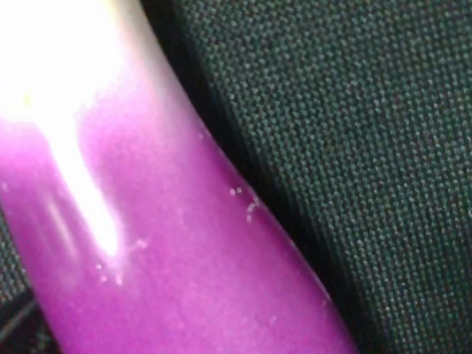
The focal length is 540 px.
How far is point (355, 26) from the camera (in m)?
0.124
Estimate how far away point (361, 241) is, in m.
0.135
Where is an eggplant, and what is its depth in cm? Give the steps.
Pixel: (171, 284)
Edges: (25, 268), (218, 149)
Apparent span = sqrt((218 - 25)^2 + (268 - 149)^2) = 227 px
Actual span: about 4.1 cm
Depth = focal length * actual span / apparent span = 540 * 4.1 / 227 = 9.8 cm
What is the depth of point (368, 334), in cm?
14.0
